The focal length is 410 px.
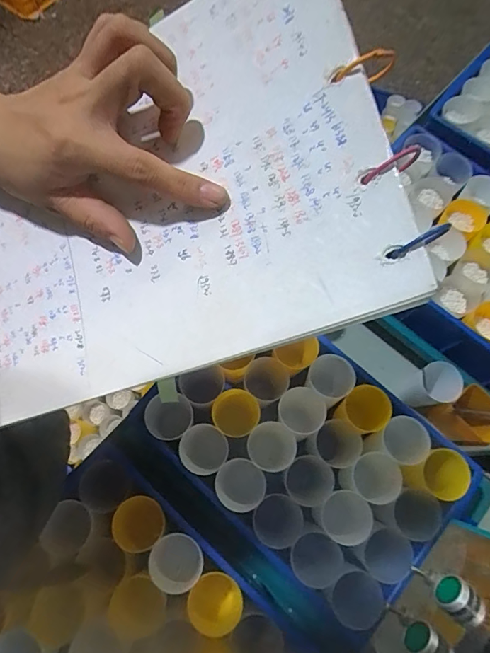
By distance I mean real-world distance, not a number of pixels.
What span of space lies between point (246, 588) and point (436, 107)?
0.82m

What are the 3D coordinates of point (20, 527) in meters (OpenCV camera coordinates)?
(-0.205, 0.183, 0.368)

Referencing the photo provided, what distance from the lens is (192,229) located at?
22.6 cm

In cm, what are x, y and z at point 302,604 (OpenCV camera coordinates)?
(6.9, 34.1, 50.4)

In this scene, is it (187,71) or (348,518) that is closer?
(187,71)

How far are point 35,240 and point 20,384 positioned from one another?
0.09m

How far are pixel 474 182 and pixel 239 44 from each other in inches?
24.33

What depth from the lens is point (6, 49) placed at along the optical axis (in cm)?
156.8

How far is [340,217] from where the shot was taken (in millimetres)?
195

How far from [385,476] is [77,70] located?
0.53m

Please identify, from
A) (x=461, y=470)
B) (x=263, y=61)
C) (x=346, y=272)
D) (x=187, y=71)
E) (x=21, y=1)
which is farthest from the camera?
(x=21, y=1)

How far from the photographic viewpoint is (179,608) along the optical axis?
484 mm

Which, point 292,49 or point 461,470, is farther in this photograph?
point 461,470

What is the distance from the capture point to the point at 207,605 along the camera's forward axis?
0.56 m

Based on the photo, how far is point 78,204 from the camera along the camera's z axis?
9.15 inches

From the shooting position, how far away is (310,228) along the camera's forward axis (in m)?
0.20

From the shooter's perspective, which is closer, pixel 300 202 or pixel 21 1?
pixel 300 202

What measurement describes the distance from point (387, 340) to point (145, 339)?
615 mm

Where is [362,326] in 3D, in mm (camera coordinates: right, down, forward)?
(213, 1, 764)

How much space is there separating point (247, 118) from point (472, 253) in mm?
567

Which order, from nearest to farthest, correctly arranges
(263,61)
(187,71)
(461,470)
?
(263,61)
(187,71)
(461,470)

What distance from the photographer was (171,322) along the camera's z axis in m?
0.23

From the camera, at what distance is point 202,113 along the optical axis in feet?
0.74
